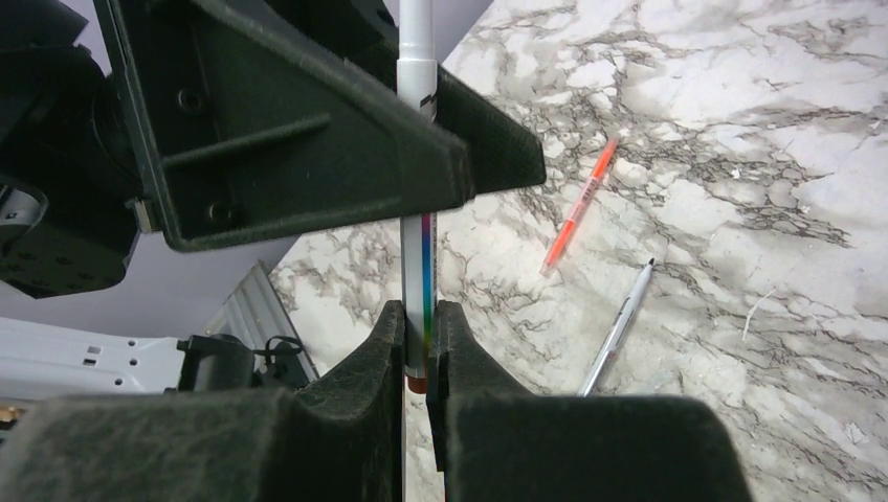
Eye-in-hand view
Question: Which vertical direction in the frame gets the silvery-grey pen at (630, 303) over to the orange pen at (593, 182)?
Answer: Up

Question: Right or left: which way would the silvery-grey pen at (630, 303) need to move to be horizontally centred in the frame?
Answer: Left

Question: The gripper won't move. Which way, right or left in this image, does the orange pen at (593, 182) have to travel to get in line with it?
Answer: Left

